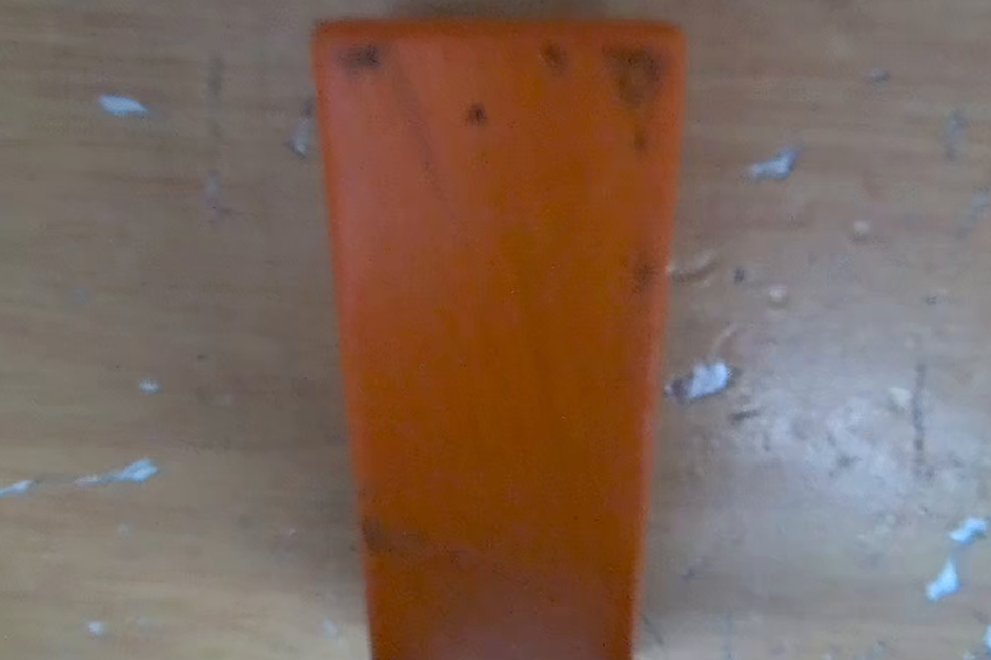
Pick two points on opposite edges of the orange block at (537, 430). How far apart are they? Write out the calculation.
True size ≈ 2.9 cm
Opposite edges: (352, 429), (653, 431)
Size in the image = sqrt((653 - 352)^2 + (431 - 429)^2) = 301 px
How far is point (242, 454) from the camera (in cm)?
9.3
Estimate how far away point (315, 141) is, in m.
0.076
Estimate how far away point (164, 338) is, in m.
0.087
